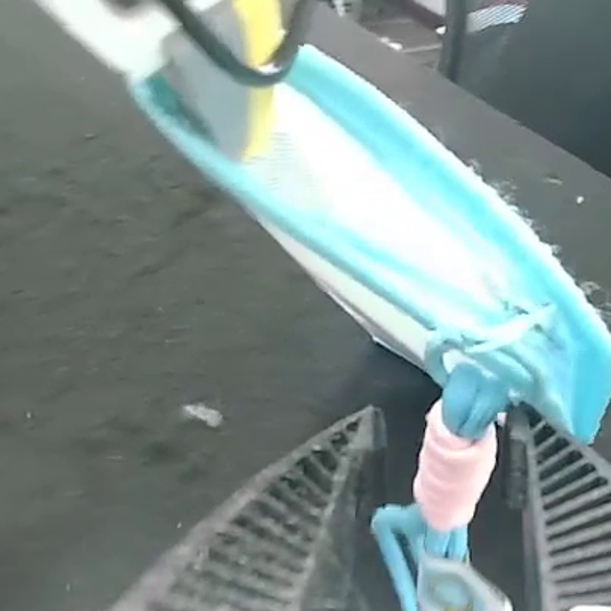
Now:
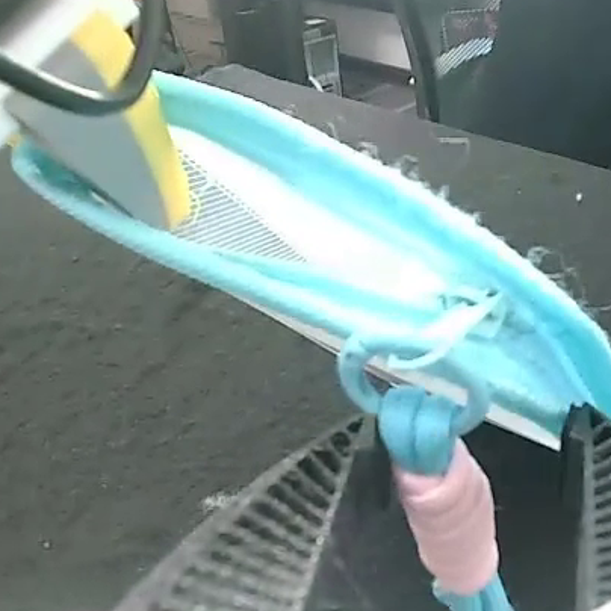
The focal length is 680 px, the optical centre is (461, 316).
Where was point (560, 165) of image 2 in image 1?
[569, 163]
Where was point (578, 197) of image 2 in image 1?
[579, 199]
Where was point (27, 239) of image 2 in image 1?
[41, 105]
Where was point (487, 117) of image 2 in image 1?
[506, 89]
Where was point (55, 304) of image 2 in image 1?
[61, 180]
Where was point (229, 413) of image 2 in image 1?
[219, 328]
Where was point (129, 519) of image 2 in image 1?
[111, 406]
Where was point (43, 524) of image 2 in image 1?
[27, 392]
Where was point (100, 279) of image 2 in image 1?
[109, 164]
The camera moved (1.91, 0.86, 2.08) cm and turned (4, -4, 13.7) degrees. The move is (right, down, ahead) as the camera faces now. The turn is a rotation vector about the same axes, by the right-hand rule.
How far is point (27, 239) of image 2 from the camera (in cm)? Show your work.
Same point in image 1: (41, 105)
Lens distortion: small
With the camera's turn undone = (41, 105) rotated by (-4, 4, -13.7) degrees = (79, 257)
Disparity in x = 79 - 27 = 52 px
Pixels from centre = 79 - 461 = -382 px
Depth = (focal length * move right - pixels from centre * move ahead) / disparity = (680 * 1.91 - (-382) * 2.08) / 52 = (1298.8 - (-794.56)) / 52 = 2093.36 / 52 = 40.3 cm
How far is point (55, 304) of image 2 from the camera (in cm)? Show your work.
Same point in image 1: (61, 180)
Lens distortion: small
With the camera's turn undone = (61, 180) rotated by (-4, 4, -13.7) degrees = (110, 321)
Disparity in x = 110 - 55 = 55 px
Pixels from centre = 110 - 461 = -351 px
Depth = (focal length * move right - pixels from centre * move ahead) / disparity = (680 * 1.91 - (-351) * 2.08) / 55 = (1298.8 - (-730.08)) / 55 = 2028.88 / 55 = 36.9 cm
